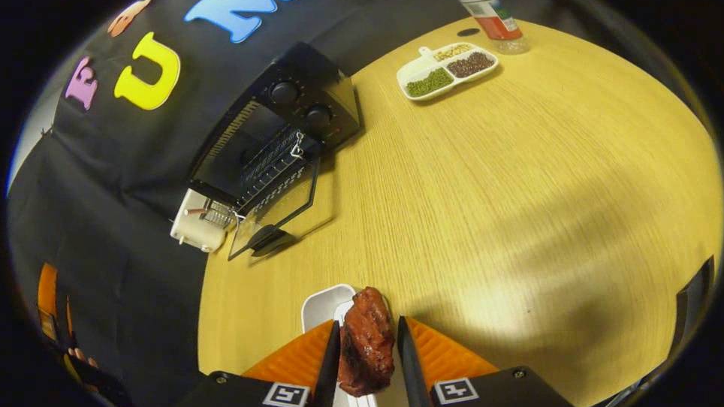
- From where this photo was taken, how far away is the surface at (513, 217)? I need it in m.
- 0.15 m
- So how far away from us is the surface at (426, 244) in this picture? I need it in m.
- 0.19 m
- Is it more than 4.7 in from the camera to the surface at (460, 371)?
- no
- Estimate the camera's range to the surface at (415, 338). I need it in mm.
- 106 mm
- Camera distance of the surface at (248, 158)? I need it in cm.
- 52 cm
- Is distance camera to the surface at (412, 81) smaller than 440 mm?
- yes
